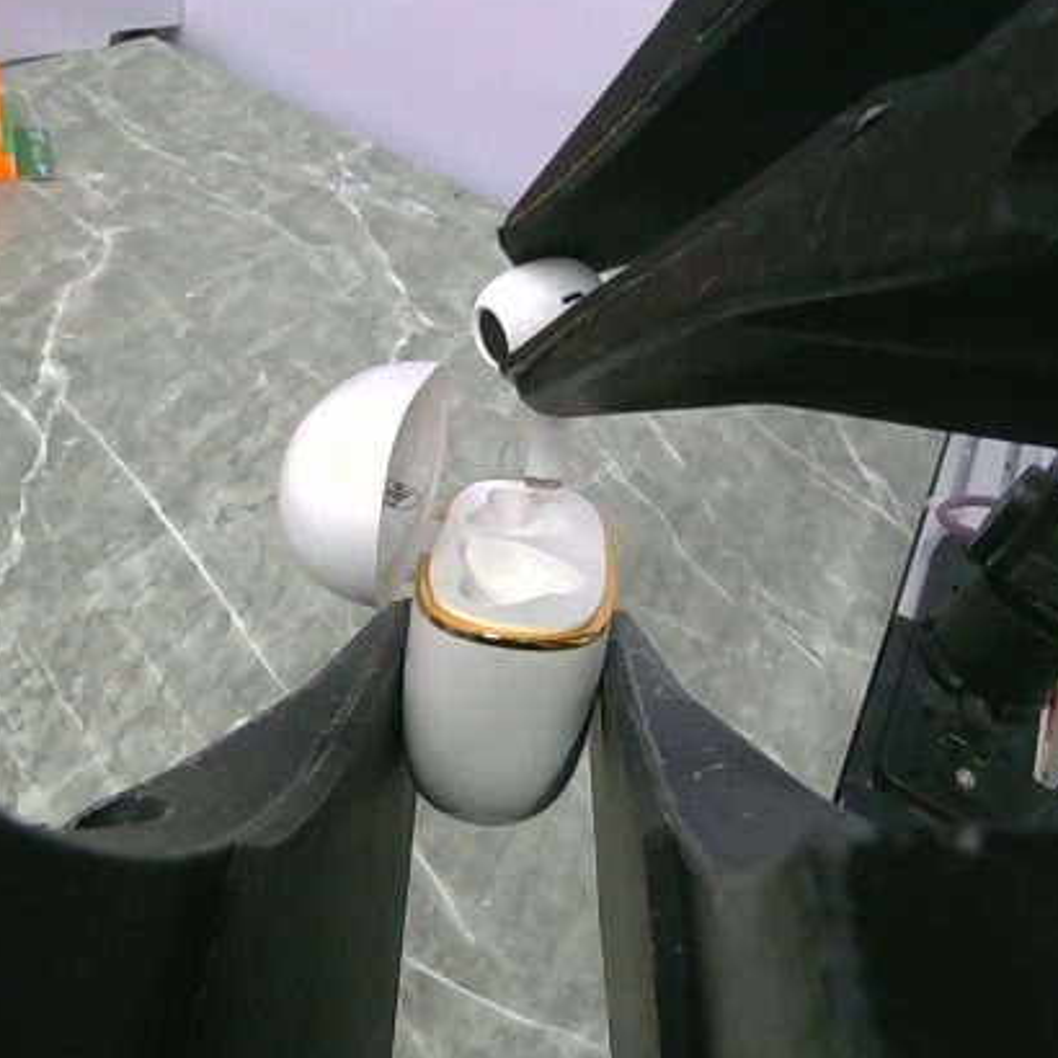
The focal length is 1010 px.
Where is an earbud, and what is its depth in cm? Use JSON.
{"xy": [525, 298], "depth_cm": 12.7}
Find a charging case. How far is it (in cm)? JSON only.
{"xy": [509, 566], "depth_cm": 11.6}
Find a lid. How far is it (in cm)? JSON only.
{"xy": [365, 452], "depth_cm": 10.6}
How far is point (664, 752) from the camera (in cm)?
9.1
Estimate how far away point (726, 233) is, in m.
0.091
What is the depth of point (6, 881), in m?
0.041
